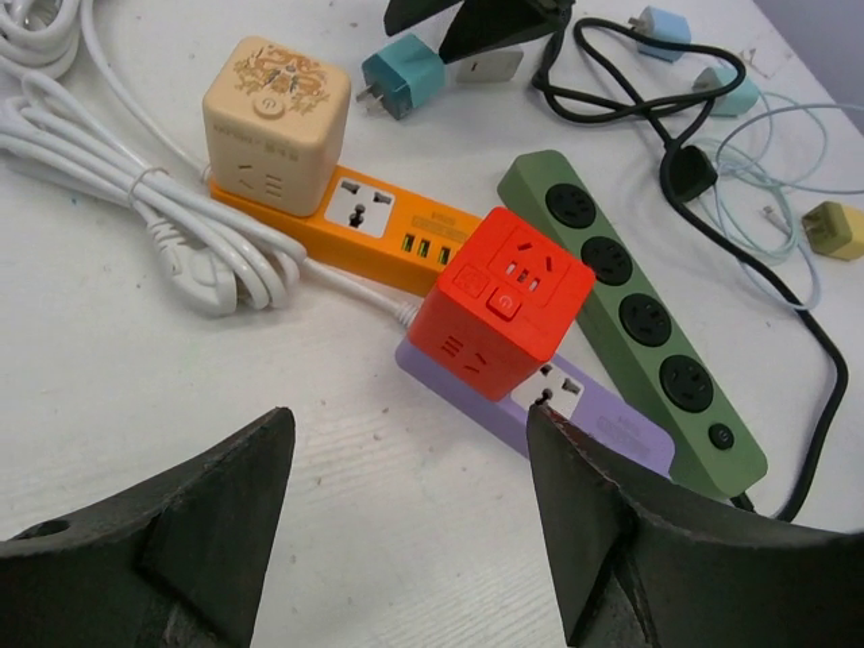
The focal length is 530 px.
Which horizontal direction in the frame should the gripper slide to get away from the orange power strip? right
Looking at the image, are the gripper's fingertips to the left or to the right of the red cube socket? left
